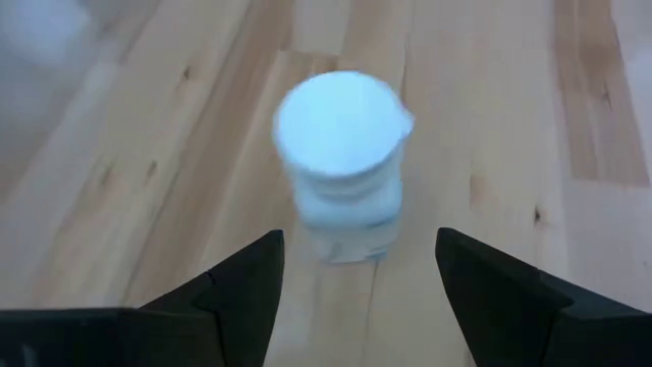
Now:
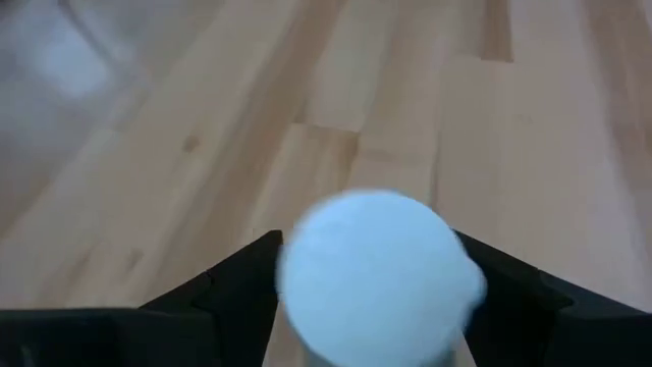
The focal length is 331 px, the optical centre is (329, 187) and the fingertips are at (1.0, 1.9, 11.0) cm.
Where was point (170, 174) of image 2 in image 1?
[172, 100]
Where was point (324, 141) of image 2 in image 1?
[307, 65]
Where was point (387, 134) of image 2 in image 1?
[363, 55]
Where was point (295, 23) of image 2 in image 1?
out of view
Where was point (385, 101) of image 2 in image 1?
[361, 26]
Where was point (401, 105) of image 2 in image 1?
[376, 29]
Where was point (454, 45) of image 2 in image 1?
out of view
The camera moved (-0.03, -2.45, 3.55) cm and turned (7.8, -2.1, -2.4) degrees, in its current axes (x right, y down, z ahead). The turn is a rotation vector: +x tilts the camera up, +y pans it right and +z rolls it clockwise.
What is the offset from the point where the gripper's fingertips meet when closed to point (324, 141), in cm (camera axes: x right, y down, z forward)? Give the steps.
Match in image 1: (307, 65)
Lens distortion: small
Without the rotation = (307, 65) rotated by (-7.8, 2.1, 2.4) degrees = (324, 114)
Parallax in y = 114 - 141 = -27 px
Pixels from centre = 114 - 187 = -73 px
Depth = (focal length · move down - pixels from centre · move ahead) / parallax = (331 · (-2.45) - (-73) · 3.55) / (-27) = (-810.95 - (-259.15)) / (-27) = -551.8 / (-27) = 20.4 cm
Right of the camera = (x - centre x) · depth / focal length = (324 - 329) · 20.4 / 331 = -0.3 cm
Down from the camera = (y - centre y) · depth / focal length = (141 - 187) · 20.4 / 331 = -2.8 cm
Offset = (right, down, depth) - fingertips = (-0.3, -2.8, 20.4) - (1.0, 1.9, 11.0) = (-1.3, -4.7, 9.4) cm
If I closed now, would that point be between the fingertips? no
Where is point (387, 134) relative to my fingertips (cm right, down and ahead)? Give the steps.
Match in image 1: (363, 55)
Lens distortion: small
Without the rotation = (363, 55) rotated by (-7.8, 2.1, 2.4) degrees = (378, 106)
Parallax in y = 106 - 134 = -28 px
Pixels from centre = 106 - 187 = -81 px
Depth = (focal length · move down - pixels from centre · move ahead) / parallax = (331 · (-2.45) - (-81) · 3.55) / (-28) = (-810.95 - (-287.55)) / (-28) = -523.4 / (-28) = 18.7 cm
Right of the camera = (x - centre x) · depth / focal length = (387 - 329) · 18.7 / 331 = 3.3 cm
Down from the camera = (y - centre y) · depth / focal length = (134 - 187) · 18.7 / 331 = -3.0 cm
Offset = (right, down, depth) - fingertips = (3.3, -3.0, 18.7) - (1.0, 1.9, 11.0) = (2.3, -4.9, 7.7) cm
If I closed now, would that point be between the fingertips? no
